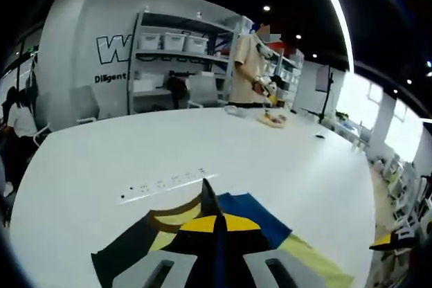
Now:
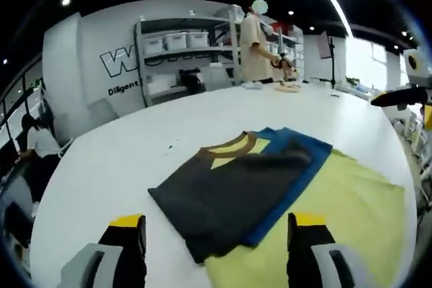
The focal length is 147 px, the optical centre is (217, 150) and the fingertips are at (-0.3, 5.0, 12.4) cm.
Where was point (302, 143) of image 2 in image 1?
[258, 225]
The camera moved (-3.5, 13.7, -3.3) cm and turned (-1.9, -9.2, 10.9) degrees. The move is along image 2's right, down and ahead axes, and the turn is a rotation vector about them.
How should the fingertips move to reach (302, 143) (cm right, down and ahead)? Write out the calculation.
Match in image 1: (258, 225)
Lens distortion: too large to triangulate
Depth by eye ≈ 28.7 cm
Right of the camera ≈ 19.0 cm
Down from the camera ≈ -1.6 cm
From the fingertips = (right, down, depth) − fingertips = (19.0, -1.6, 28.7) − (-0.3, 5.0, 12.4) = (19.3, -6.6, 16.3) cm
Would closing now pinch that exact spot? no
